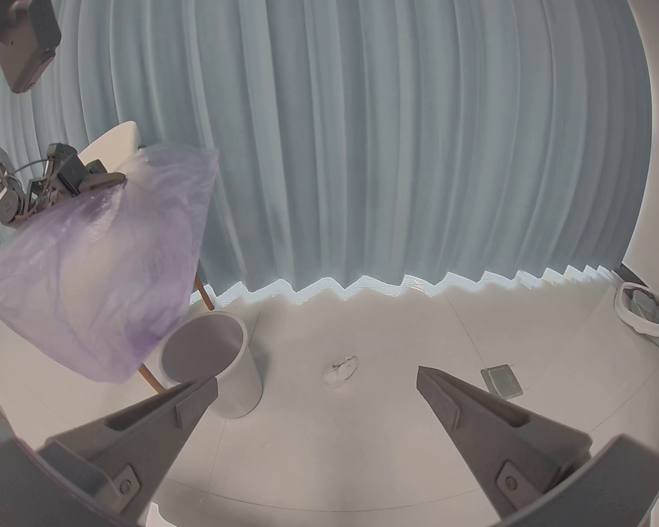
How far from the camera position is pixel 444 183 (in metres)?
0.731

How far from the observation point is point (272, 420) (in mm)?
500

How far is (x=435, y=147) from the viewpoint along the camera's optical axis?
662mm

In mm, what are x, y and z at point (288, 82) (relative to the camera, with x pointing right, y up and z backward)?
(-116, 541, -544)

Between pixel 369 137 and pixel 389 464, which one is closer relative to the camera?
pixel 389 464

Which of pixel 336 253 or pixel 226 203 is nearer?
pixel 226 203

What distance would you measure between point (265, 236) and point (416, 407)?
812 mm

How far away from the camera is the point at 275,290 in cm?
99.7

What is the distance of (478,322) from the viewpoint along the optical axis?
74.6 centimetres

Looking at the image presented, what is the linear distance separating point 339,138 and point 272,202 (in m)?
0.351

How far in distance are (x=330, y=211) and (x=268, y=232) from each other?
0.276 metres

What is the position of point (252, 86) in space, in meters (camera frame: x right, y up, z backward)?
(-0.232, 0.548, -0.550)

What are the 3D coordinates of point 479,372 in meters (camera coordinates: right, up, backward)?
(0.478, -0.338, -0.573)

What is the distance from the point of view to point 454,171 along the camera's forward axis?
69.5 cm

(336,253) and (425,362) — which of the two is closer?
(425,362)

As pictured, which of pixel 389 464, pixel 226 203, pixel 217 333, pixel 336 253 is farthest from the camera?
pixel 336 253

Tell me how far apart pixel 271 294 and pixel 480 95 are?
112.4 centimetres

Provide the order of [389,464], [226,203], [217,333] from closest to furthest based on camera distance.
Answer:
[389,464] < [217,333] < [226,203]

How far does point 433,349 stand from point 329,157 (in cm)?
73.6

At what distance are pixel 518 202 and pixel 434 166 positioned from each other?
17.09 inches

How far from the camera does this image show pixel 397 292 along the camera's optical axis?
36.64 inches

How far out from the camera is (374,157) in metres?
0.710

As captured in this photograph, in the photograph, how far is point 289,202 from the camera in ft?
2.410
